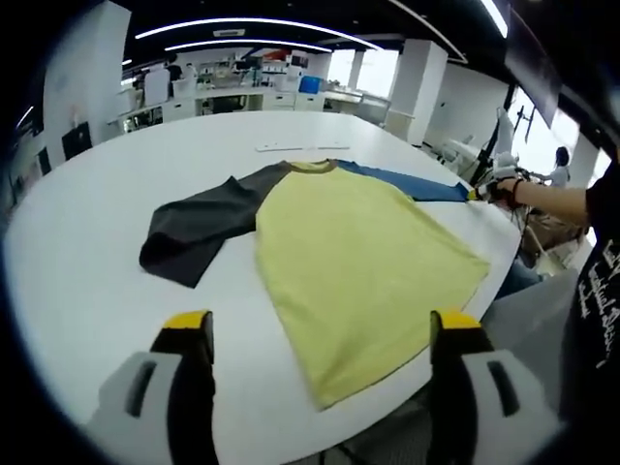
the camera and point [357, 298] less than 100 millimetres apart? no
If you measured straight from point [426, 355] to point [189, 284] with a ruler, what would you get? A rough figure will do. roughly 288 millimetres
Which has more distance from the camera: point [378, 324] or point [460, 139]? point [460, 139]
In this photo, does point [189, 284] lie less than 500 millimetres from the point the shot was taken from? yes
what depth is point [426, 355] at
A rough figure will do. roughly 176 millimetres
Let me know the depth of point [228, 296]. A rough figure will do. roughly 202 millimetres
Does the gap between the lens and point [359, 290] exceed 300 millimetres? no
